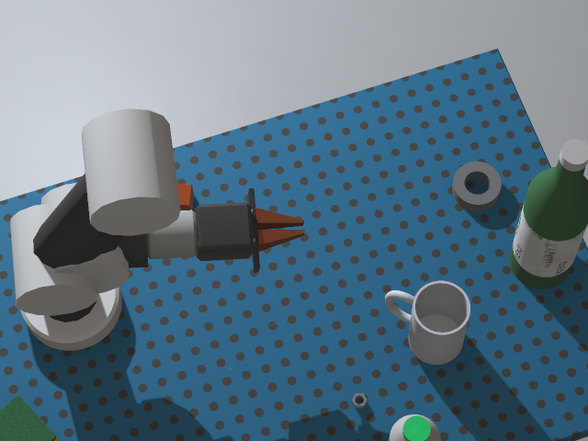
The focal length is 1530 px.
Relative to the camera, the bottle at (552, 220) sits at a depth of 1.69 metres.
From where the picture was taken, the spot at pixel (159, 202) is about 1.53 metres away.
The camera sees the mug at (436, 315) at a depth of 1.85 metres.
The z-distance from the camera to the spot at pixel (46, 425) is 1.77 metres.
